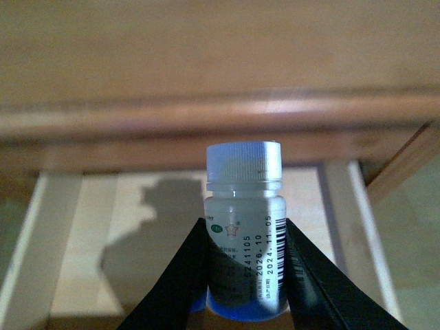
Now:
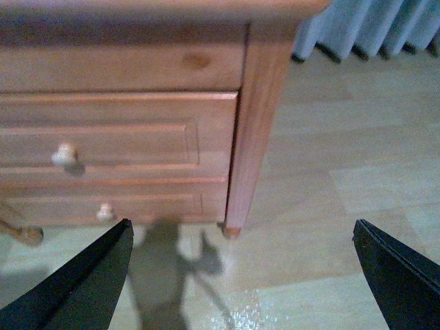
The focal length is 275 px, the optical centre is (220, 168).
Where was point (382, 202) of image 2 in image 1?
out of view
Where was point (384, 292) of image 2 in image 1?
on the gripper
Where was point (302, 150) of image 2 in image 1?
hidden
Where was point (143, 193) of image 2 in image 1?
hidden
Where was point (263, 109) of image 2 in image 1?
[405, 168]
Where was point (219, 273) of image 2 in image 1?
hidden
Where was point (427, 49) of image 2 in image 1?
out of view
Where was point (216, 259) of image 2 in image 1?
hidden
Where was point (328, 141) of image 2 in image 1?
hidden
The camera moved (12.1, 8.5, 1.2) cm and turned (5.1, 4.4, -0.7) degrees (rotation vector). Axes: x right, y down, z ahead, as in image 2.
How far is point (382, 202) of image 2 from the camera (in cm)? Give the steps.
Same point in image 1: out of view, so can't triangulate
Depth by eye ≈ 68.1 cm
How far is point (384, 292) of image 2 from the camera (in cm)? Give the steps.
Same point in image 1: it moves with the camera, so can't triangulate
Depth by eye ≈ 8.5 cm
